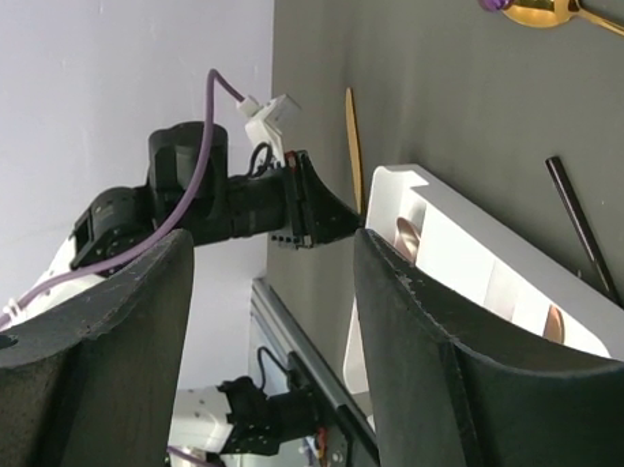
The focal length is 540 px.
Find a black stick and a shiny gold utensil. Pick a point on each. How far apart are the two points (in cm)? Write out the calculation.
Black stick: pixel (605, 286), depth ≈ 32.0 cm
Shiny gold utensil: pixel (538, 7), depth ≈ 34.2 cm
Offset across the image ≈ 17.8 cm
Depth offset = 34.2 - 32.0 = 2.2 cm
Total distance = √(offset across the image² + depth offset²) = √(17.8² + 2.2²) = 17.9 cm
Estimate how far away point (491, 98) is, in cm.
40.5
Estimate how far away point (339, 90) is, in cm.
63.4
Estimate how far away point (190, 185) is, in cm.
47.5
